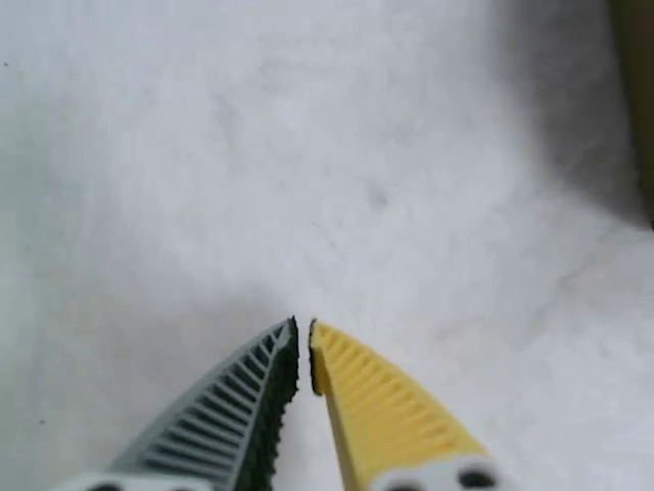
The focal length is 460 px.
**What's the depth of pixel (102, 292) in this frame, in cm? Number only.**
18.1

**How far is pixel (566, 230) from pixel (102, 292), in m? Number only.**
0.177

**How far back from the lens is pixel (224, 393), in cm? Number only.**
10.4

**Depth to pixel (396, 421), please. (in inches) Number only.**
3.8

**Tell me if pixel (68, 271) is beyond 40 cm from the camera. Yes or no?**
No

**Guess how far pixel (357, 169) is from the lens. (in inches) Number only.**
6.9

